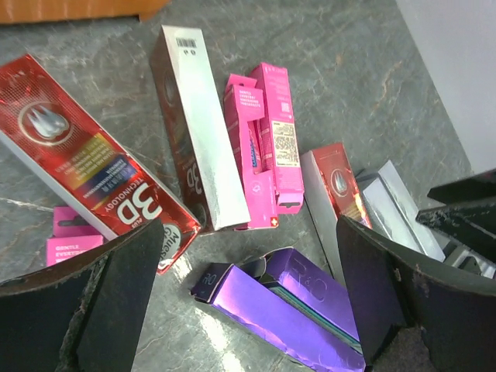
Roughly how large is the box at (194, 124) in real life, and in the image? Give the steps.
Real span ≈ 19.0 cm
Endpoints: (169, 26), (221, 227)
Span in pixels = √((221 - 169)² + (227 - 26)²) = 208 px
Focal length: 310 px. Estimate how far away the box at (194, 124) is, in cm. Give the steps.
Distance from the camera = focal length × real span / span in pixels = 310 × 19.0 / 208 = 28.3 cm
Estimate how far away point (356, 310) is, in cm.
12.1
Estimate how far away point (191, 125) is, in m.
0.269
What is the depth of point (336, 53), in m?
0.491
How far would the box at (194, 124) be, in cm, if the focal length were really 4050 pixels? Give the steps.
Distance from the camera = focal length × real span / span in pixels = 4050 × 19.0 / 208 = 370.0 cm
